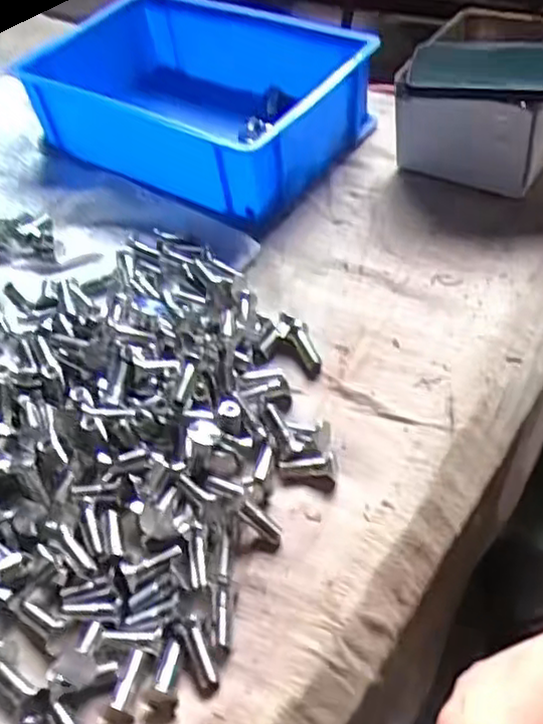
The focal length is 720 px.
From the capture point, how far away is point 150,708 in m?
0.361

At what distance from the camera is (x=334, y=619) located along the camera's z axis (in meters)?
0.383

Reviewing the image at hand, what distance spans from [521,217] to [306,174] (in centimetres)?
18.6

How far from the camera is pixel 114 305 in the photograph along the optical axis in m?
0.539

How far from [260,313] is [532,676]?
1.050 ft

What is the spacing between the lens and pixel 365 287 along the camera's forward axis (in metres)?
0.567

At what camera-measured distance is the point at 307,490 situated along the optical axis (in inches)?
17.35

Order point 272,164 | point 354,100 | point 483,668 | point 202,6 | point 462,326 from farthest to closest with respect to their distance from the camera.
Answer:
point 202,6
point 354,100
point 272,164
point 462,326
point 483,668

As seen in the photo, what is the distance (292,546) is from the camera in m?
0.414

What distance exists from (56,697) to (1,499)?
0.133 m

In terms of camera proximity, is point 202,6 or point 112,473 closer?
point 112,473

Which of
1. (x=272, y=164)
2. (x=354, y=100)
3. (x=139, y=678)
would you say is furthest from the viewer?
(x=354, y=100)

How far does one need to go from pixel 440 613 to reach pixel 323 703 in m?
0.200

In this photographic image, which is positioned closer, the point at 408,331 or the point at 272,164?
the point at 408,331

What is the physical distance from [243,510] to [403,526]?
0.095m

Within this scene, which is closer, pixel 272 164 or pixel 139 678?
pixel 139 678

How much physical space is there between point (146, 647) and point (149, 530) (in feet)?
0.215

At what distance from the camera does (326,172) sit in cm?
65.8

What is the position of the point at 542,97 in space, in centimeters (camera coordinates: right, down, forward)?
(20.7, -20.1, 56.0)

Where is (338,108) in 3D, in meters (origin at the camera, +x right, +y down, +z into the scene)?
(0.059, -0.223, 0.648)

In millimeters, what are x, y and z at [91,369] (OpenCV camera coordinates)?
(-125, 5, 505)

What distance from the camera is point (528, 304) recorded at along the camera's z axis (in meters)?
0.537

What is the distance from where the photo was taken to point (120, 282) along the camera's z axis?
1.941ft
